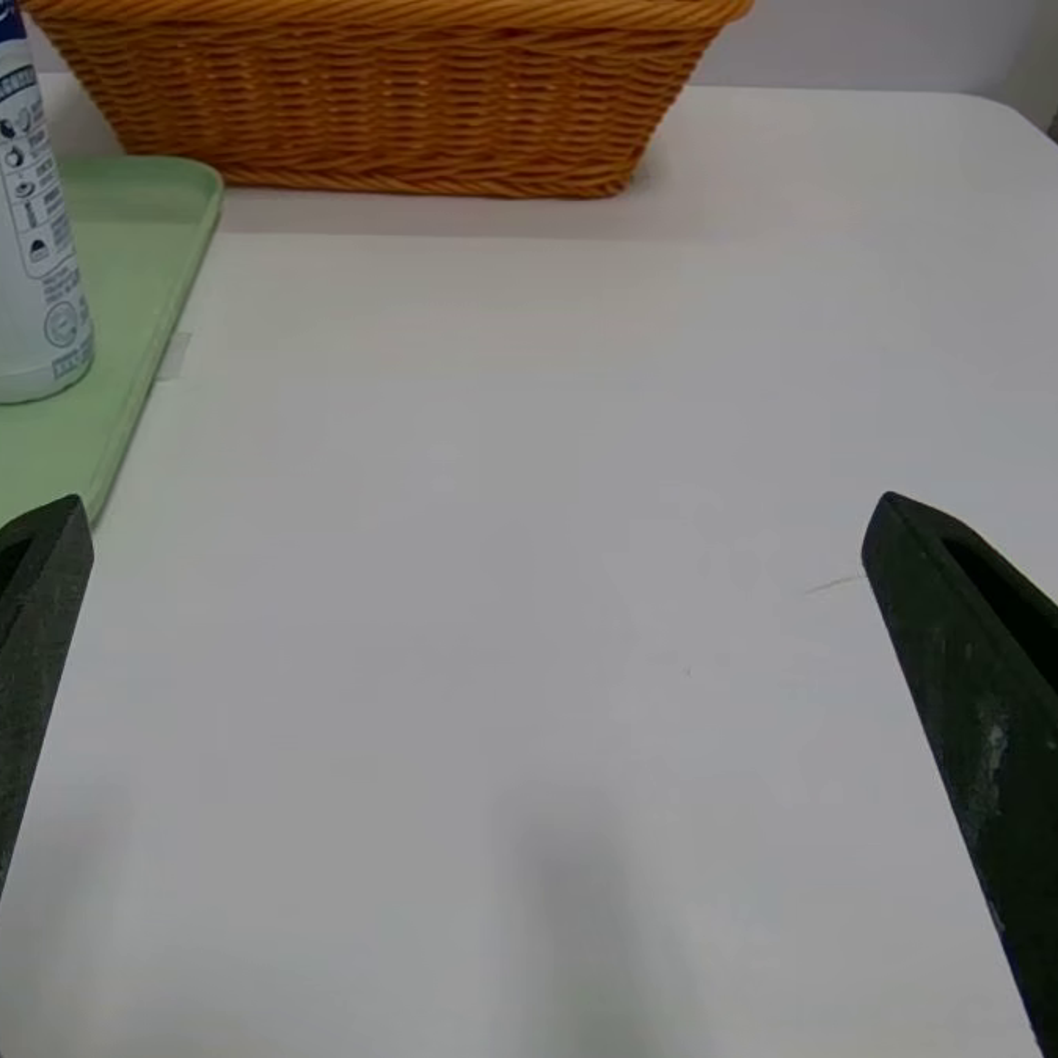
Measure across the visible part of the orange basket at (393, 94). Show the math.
Physical size: about 24.1 cm
Opposite edges: (91, 99), (675, 99)
Size in pixels = 675 - 91 = 584 px
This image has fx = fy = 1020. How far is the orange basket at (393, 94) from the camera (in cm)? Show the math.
Depth = focal length * physical size / size in pixels = 1020 * 24.1 / 584 = 42.1 cm
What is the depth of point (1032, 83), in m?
0.558
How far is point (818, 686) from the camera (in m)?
0.240
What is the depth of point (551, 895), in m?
0.200
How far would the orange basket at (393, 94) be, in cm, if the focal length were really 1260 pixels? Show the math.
Depth = focal length * physical size / size in pixels = 1260 * 24.1 / 584 = 52.0 cm
